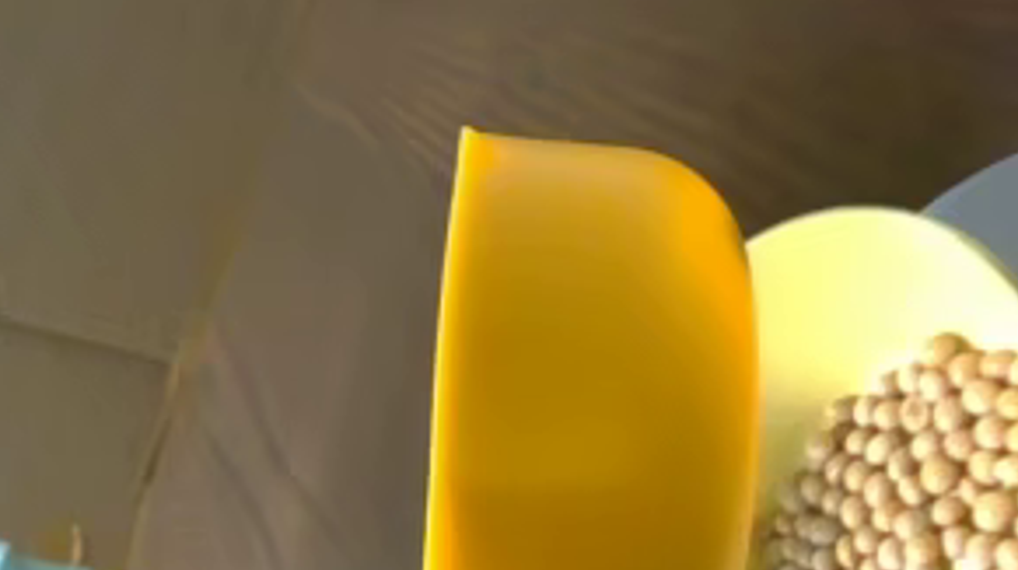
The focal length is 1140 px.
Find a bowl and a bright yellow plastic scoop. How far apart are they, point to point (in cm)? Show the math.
Bowl: at (872, 281), depth ≈ 20.5 cm
Bright yellow plastic scoop: at (592, 358), depth ≈ 10.2 cm
Gap across the image ≈ 7.2 cm
Depth gap = 20.5 - 10.2 = 10.3 cm
Total distance = √(gap across the image² + depth gap²) = √(7.2² + 10.3²) = 12.6 cm
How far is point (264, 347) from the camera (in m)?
0.783
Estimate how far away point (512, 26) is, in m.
0.537
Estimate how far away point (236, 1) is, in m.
0.878
